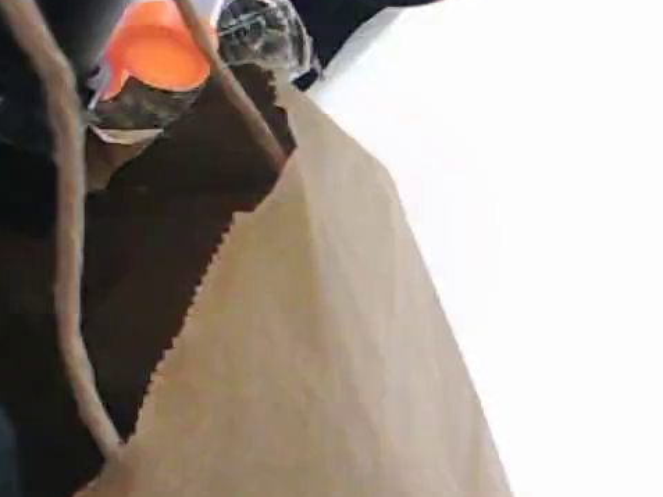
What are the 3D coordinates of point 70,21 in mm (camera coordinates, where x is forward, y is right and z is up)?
(277, -58, 51)

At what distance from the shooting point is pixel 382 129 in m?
0.72

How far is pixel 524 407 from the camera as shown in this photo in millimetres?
527

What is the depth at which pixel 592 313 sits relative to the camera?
1.825 feet

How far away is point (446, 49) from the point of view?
0.76 metres

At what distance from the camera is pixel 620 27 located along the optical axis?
71.7cm

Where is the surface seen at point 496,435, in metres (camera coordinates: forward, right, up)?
(0.521, 0.068, -0.077)

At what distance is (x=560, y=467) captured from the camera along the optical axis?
498 mm

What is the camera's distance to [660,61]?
678 mm

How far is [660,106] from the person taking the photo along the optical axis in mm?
649

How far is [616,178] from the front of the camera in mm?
618
